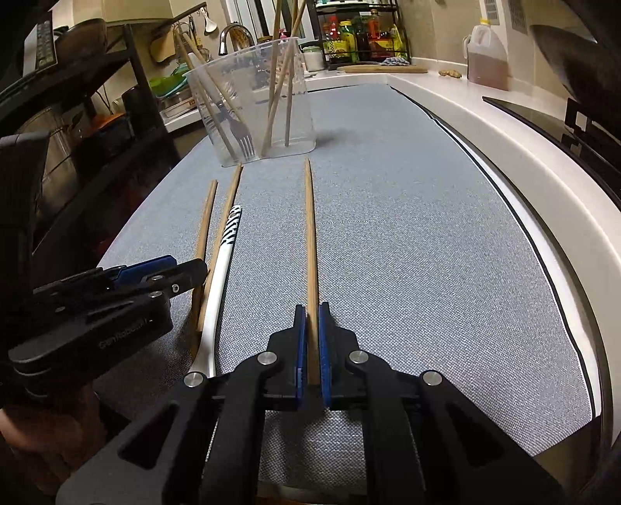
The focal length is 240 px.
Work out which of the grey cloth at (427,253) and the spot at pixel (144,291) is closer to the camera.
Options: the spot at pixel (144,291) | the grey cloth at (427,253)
the spot at pixel (144,291)
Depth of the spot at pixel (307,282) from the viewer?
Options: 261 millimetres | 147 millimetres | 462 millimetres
147 millimetres
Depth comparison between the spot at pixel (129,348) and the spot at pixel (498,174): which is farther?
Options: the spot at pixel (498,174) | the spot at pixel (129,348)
the spot at pixel (498,174)
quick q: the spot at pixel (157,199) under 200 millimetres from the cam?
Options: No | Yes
No
